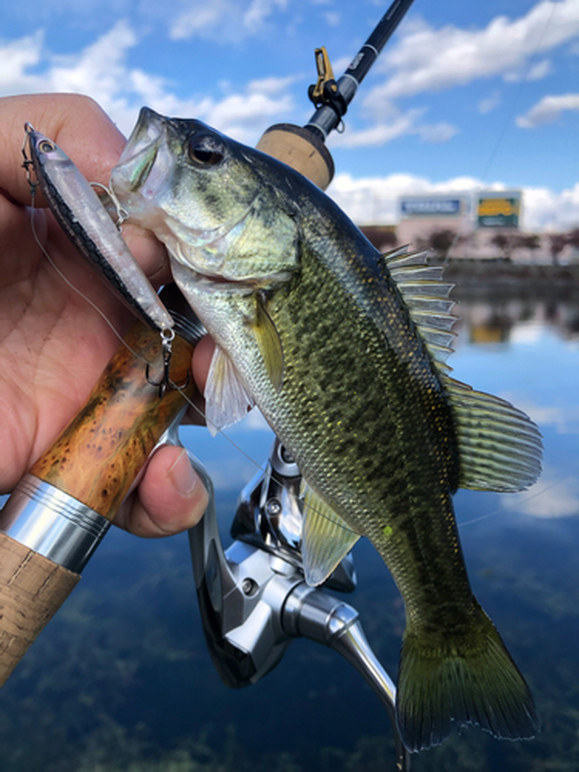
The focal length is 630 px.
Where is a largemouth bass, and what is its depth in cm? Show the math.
Pixel: (343, 396)
Endpoints: (190, 122), (533, 734)
Size in the image = sqrt((533 - 190)**2 + (734 - 122)**2) = 702 px
Real size ~ 17.0 cm
Distance = focal length * real size / size in the image = 630 * 17.0 / 702 = 15.3 cm
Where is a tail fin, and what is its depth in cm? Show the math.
Pixel: (460, 687)
Endpoints: (399, 683), (530, 694)
Size in the image = sqrt((530 - 399)**2 + (694 - 683)**2) = 131 px
Real size ~ 3.3 cm
Distance = focal length * real size / size in the image = 630 * 3.3 / 131 = 15.9 cm
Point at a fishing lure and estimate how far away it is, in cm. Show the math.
Pixel: (93, 229)
Endpoints: (25, 125), (165, 335)
Size in the image = sqrt((165 - 25)**2 + (335 - 125)**2) = 252 px
Real size ~ 5.1 cm
Distance = focal length * real size / size in the image = 630 * 5.1 / 252 = 12.8 cm
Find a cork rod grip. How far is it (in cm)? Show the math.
Pixel: (300, 152)
Endpoints: (267, 130), (332, 175)
Size in the image = sqrt((332 - 267)**2 + (175 - 130)**2) = 79 px
Real size ~ 2.6 cm
Distance = focal length * real size / size in the image = 630 * 2.6 / 79 = 20.7 cm
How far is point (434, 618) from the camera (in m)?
0.165
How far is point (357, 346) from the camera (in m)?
0.151
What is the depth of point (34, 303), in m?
0.193
